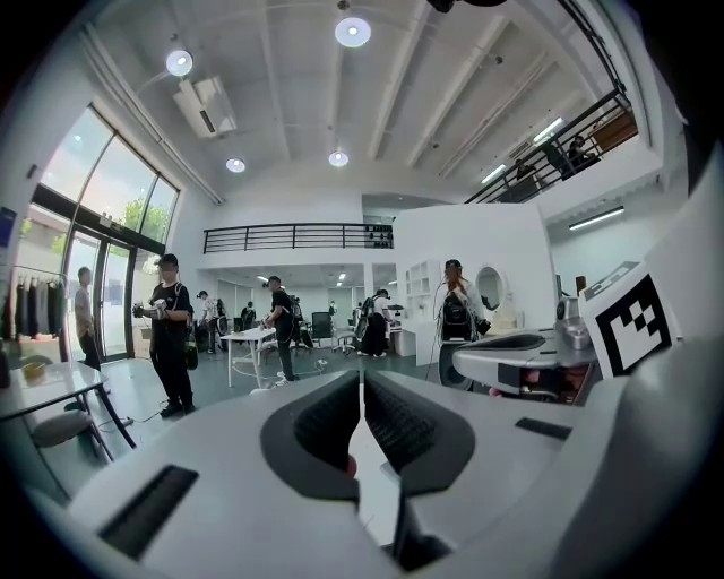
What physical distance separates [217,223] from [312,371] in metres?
5.14

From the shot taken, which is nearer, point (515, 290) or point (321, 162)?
point (515, 290)

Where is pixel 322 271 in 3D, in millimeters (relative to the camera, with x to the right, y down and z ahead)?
(-1157, -404, 5239)

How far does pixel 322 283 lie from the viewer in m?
5.82

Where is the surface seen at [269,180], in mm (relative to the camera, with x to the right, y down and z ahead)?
(-2880, -3343, 4598)

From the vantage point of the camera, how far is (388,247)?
5.28 m

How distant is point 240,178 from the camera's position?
14.367ft

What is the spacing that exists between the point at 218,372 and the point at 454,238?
15.541 feet

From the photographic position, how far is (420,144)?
4.28 meters

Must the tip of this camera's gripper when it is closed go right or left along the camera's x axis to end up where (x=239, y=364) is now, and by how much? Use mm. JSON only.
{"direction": "left", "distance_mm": 2443}

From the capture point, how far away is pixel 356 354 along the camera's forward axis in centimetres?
372.2

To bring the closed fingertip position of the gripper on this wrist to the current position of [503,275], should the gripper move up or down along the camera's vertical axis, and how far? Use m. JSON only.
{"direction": "up", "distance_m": 0.172}

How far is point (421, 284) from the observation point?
3392mm

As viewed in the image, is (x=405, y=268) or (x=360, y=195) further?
(x=360, y=195)

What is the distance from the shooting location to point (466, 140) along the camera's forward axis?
155.63 inches

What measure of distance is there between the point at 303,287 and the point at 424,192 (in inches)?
211.87

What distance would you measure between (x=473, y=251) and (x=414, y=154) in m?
4.51

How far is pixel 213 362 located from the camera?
9.099 ft

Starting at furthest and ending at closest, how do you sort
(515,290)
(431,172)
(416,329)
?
(431,172) → (416,329) → (515,290)

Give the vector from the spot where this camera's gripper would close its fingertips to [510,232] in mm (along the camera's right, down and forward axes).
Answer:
(1807, -688, 1515)

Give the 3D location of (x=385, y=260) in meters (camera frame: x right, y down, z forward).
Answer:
(0.750, -0.731, 5.071)

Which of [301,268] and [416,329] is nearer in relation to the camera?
[416,329]

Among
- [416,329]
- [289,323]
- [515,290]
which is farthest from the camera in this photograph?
[416,329]

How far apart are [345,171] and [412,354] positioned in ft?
18.80

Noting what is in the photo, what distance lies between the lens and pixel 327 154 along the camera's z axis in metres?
4.48

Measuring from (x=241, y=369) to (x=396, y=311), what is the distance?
3603mm

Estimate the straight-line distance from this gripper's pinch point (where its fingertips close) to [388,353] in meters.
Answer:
3.92
